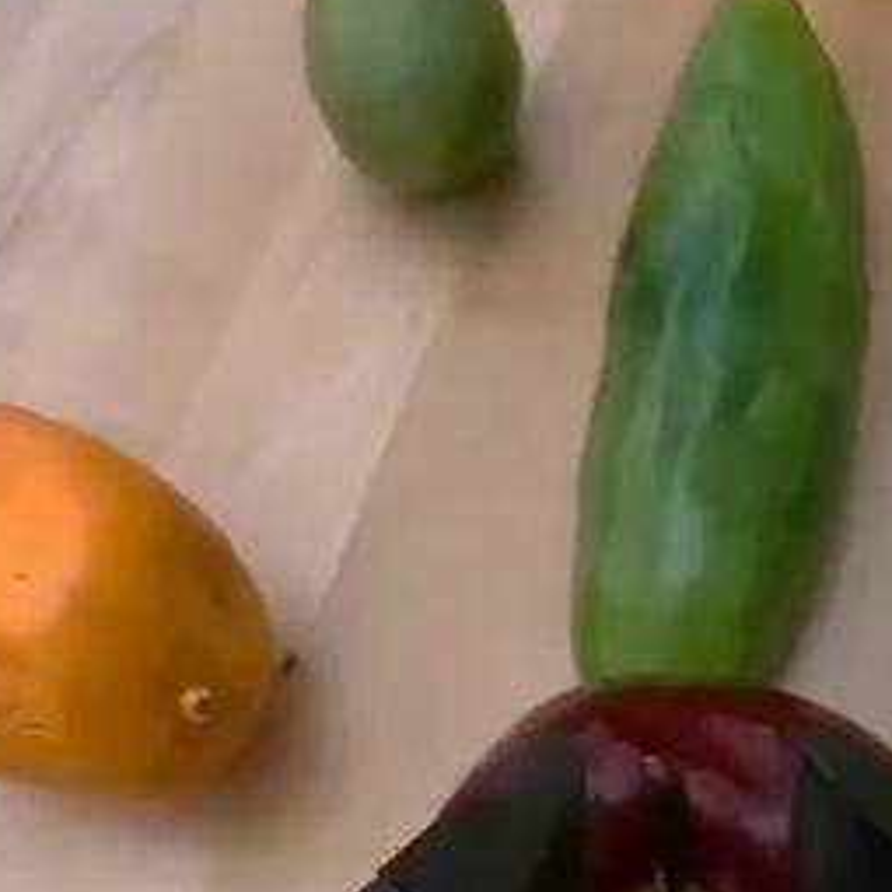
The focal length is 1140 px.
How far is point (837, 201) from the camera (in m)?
0.203
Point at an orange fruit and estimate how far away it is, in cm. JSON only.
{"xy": [12, 599], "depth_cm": 15.9}
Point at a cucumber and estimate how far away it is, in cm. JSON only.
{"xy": [718, 446], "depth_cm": 17.9}
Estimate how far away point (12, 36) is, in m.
0.297
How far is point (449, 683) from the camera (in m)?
0.209
